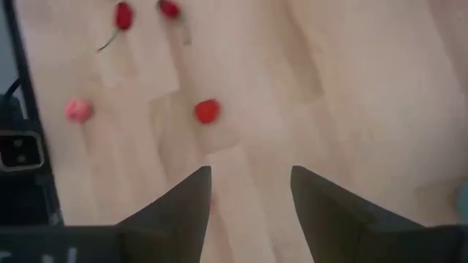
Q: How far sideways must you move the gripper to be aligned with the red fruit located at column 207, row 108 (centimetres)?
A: It comes to 3.6 centimetres left.
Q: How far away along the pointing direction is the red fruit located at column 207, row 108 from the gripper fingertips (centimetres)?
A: About 14.0 centimetres, forward only.
